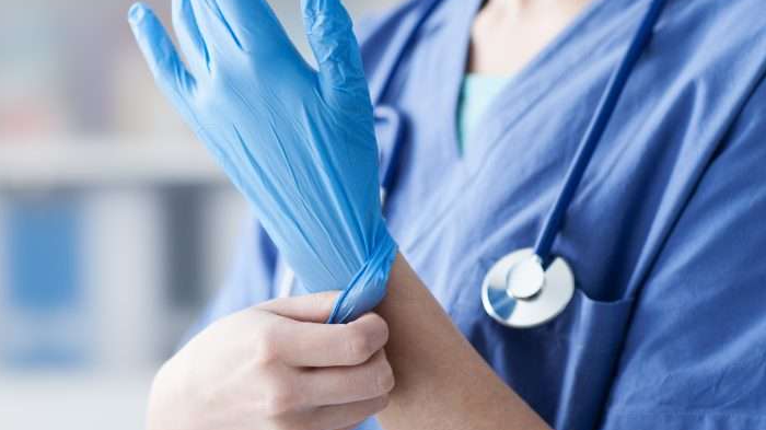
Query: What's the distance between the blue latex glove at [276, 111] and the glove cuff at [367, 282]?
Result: About 11.0 centimetres.
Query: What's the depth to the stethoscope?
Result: 112.6 centimetres, roughly.
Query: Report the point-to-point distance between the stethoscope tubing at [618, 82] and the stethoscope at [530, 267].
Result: About 13.5 centimetres, straight-line.
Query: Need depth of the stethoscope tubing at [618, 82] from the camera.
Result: It's 115.2 centimetres away.
